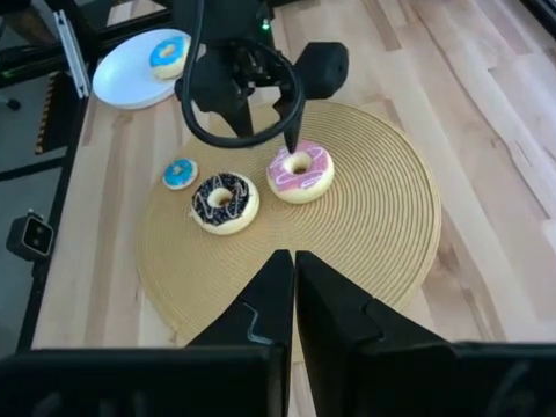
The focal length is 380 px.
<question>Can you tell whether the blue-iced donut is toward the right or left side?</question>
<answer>Left</answer>
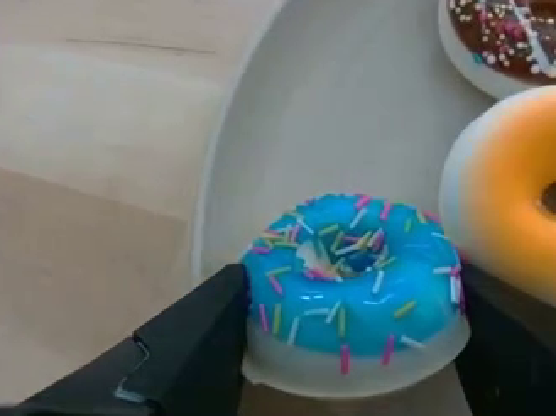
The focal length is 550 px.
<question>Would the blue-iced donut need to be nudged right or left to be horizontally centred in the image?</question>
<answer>Left</answer>
